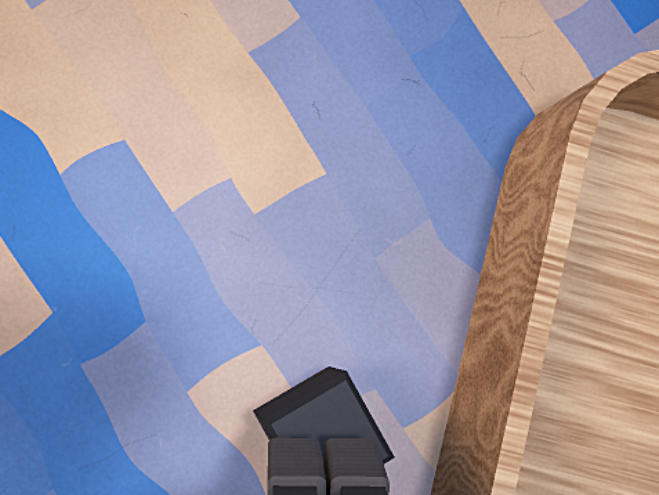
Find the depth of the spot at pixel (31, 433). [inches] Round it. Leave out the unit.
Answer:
5
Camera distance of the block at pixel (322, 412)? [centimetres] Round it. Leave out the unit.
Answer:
13
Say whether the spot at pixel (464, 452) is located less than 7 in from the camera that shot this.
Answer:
Yes.
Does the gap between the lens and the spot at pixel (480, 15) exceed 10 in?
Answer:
No.
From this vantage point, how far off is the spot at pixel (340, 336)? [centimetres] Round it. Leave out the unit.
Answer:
15
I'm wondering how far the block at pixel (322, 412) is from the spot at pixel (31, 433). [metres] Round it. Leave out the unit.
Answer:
0.06
